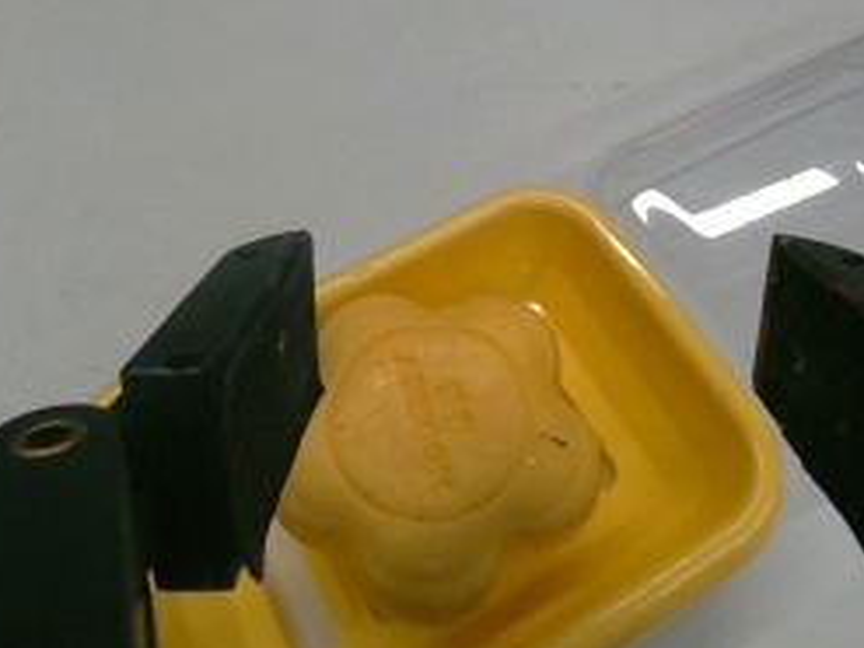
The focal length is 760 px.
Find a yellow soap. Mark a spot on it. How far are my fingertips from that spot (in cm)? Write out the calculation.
Where the fingertips would meet: at (531, 286), depth: about 11.2 cm
Yellow soap: at (452, 457), depth: about 13.6 cm
Forward = object depth - fingertip depth = 13.6 - 11.2 = 2.4 cm
Right of the fingertips: about -1.2 cm
Down from the fingertips: about 3.2 cm
Straight-line distance = sqrt(forward^2 + right^2 + down^2) = sqrt(2.4^2 + (-1.2)^2 + 3.2^2) = 4.2 cm
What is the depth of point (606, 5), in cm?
26.0
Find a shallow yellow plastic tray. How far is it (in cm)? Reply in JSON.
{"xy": [529, 246], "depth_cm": 18.2}
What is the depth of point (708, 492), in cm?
15.6
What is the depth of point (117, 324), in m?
0.200
